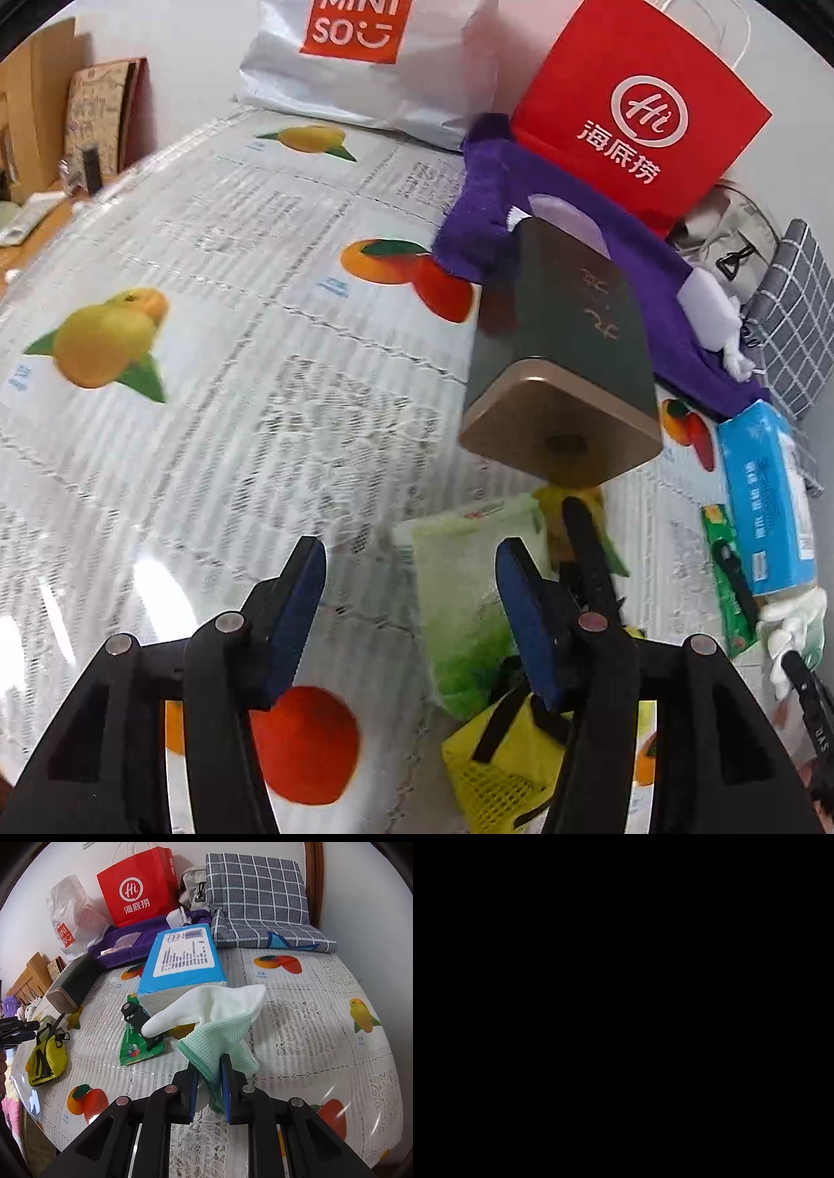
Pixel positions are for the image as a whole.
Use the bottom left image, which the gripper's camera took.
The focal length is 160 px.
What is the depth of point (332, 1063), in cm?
12.6
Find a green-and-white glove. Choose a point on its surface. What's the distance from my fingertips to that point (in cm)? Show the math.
Where the fingertips would meet: pixel (211, 1061), depth ≈ 12.9 cm
Green-and-white glove: pixel (222, 1022), depth ≈ 10.1 cm
Ahead = object depth − fingertip depth = 10.1 − 12.9 = -2.8 cm
Right of the fingertips ≈ 0.7 cm
Down from the fingertips ≈ -3.3 cm
Total distance = √(ahead² + right² + down²) = √((-2.8)² + 0.7² + (-3.3)²) = 4.4 cm
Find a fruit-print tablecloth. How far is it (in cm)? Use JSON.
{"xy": [310, 1028], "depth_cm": 15.7}
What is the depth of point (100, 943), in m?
0.36
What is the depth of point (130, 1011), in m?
0.19
